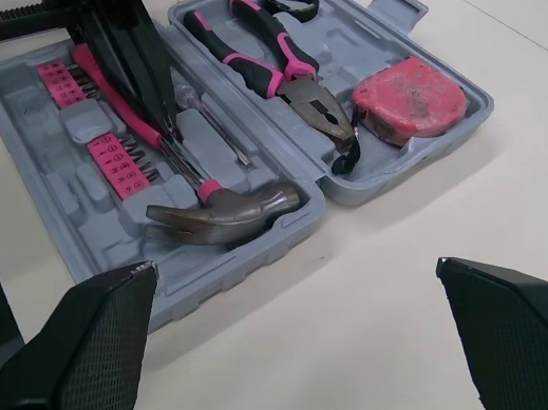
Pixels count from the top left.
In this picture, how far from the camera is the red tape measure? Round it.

25 centimeters.

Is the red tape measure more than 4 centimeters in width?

Yes.

